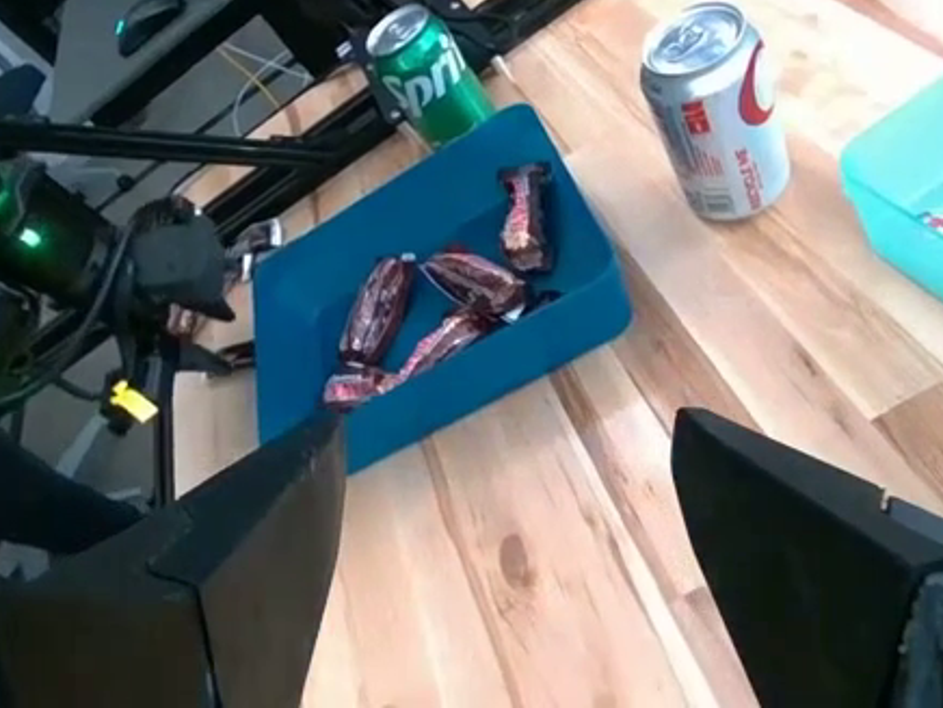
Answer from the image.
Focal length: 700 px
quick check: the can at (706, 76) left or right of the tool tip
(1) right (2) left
(1)
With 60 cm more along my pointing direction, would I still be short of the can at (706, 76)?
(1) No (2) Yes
(1)
